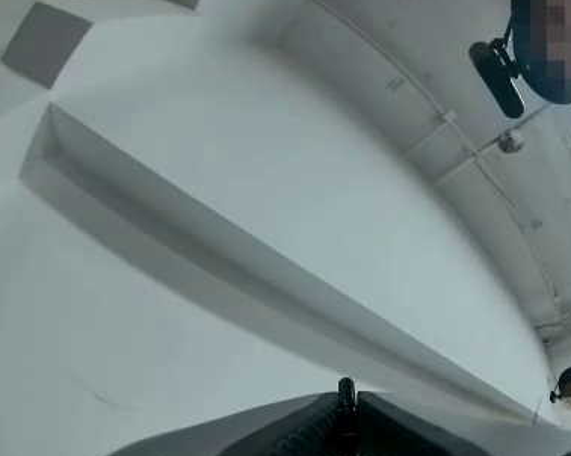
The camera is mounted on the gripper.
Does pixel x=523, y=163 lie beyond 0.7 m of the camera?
Yep.
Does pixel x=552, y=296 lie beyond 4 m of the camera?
Nope.
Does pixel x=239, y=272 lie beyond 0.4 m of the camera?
Yep.
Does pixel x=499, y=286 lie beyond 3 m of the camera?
Nope.
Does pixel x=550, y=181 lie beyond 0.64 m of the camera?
Yep.
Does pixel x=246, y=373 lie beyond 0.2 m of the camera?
Yep.
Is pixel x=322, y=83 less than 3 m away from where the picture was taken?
Yep.
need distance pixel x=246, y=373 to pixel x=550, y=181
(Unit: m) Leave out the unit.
2.93
